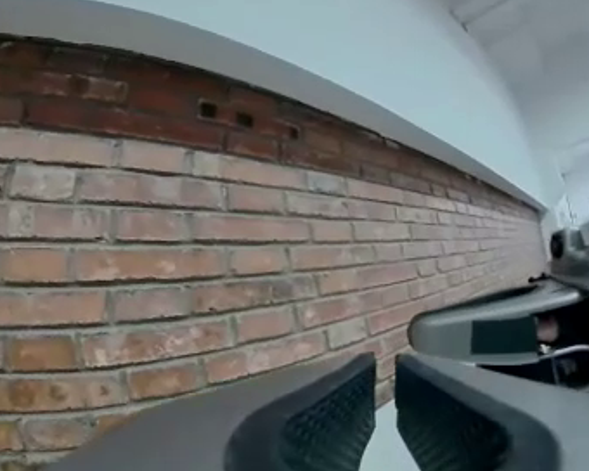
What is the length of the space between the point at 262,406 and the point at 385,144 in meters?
0.837

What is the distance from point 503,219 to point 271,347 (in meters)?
1.586

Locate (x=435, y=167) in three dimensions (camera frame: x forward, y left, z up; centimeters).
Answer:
(92.2, -55.4, 28.2)

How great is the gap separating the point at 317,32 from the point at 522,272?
1851 millimetres

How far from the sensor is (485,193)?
1.185 m

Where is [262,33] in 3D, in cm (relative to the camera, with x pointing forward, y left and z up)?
(43.1, 8.2, 37.0)

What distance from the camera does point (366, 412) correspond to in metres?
0.096

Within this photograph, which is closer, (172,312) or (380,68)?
(172,312)

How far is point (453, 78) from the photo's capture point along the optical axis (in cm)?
94.1

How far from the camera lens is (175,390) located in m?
0.391

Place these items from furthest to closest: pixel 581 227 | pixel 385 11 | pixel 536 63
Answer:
1. pixel 536 63
2. pixel 385 11
3. pixel 581 227

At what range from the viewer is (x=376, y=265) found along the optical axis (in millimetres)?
652

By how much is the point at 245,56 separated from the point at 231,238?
33.0cm

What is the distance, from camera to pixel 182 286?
436 mm

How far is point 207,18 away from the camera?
378mm

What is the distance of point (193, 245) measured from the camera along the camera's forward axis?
0.458m

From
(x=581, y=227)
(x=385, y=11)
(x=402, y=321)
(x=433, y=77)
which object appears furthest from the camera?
(x=433, y=77)

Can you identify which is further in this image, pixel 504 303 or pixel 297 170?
pixel 297 170

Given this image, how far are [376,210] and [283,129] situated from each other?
327 millimetres

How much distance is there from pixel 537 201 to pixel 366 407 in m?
2.536

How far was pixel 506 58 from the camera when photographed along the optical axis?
6.138 ft

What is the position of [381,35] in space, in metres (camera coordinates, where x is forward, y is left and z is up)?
(0.668, -0.233, 0.636)
